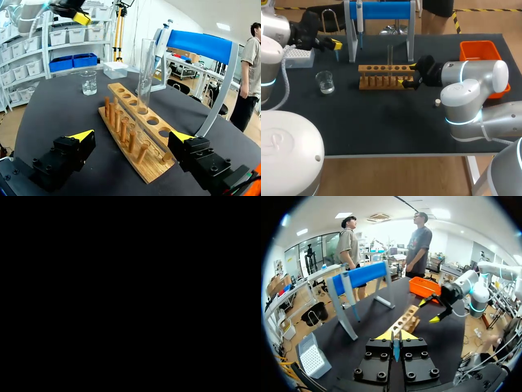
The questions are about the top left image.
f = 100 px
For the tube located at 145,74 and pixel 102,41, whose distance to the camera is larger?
pixel 102,41

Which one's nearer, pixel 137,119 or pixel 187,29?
pixel 137,119

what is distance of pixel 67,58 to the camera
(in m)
approximately 1.67 metres

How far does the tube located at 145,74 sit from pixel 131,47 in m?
approximately 2.62 metres

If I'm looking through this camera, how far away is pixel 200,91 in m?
approximately 1.58 metres

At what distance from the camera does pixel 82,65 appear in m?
approximately 1.53 metres

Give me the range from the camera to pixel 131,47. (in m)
approximately 2.45 metres

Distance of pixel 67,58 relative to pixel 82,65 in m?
approximately 0.53 metres

